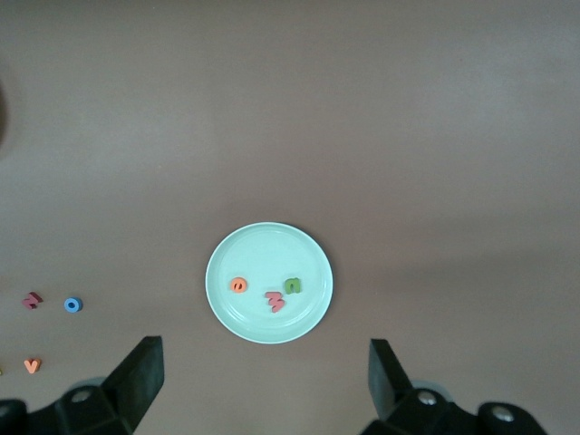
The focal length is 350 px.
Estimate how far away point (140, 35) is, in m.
0.52
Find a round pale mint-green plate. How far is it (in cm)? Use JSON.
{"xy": [266, 254], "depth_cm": 55.8}
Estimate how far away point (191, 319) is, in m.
0.59
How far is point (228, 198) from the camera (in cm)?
55.1
